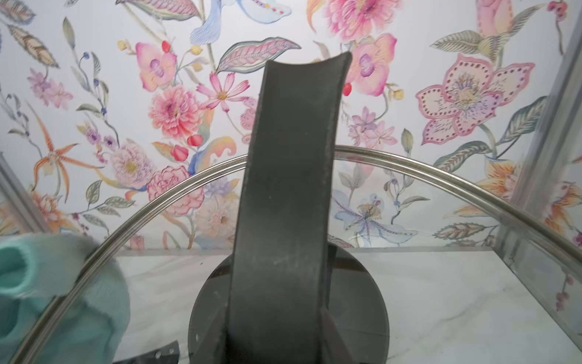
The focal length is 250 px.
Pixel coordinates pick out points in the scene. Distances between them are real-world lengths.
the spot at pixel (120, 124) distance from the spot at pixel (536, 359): 83.4 cm.
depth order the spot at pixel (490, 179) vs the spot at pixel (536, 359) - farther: The spot at pixel (490, 179).
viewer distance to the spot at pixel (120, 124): 51.9 cm.
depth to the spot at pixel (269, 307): 7.4 cm.
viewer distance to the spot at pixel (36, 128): 52.4 cm.
